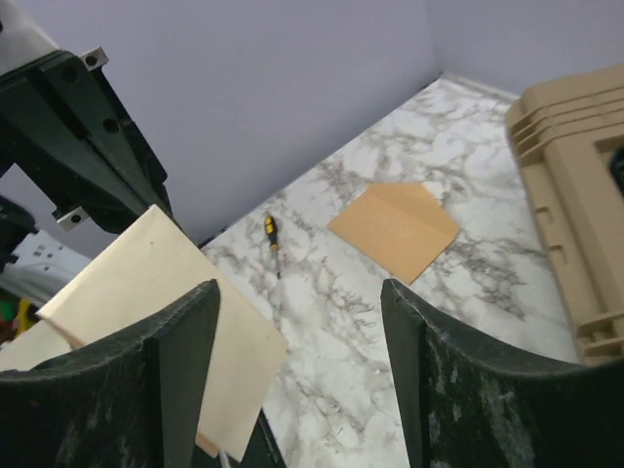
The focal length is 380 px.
Between the spot at (194, 104) and the spot at (97, 389), the more distant from the lens is the spot at (194, 104).
The distance between the lens and the spot at (542, 130) is 41.5 centimetres.
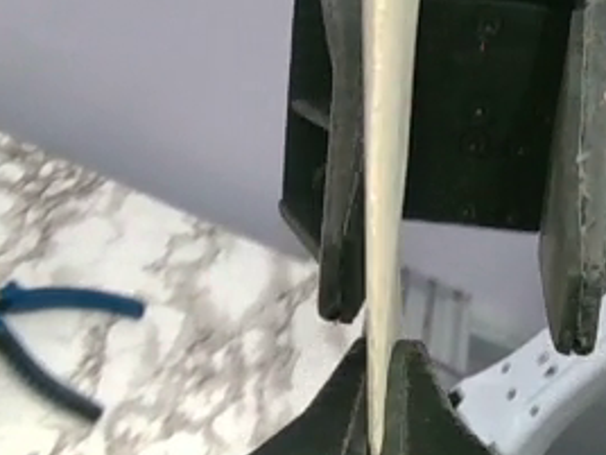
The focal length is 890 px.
Between the spot at (211, 336) and the spot at (426, 87), the more distant from the lens is the spot at (211, 336).
The distance between the lens and the spot at (460, 286) is 90.6 centimetres.
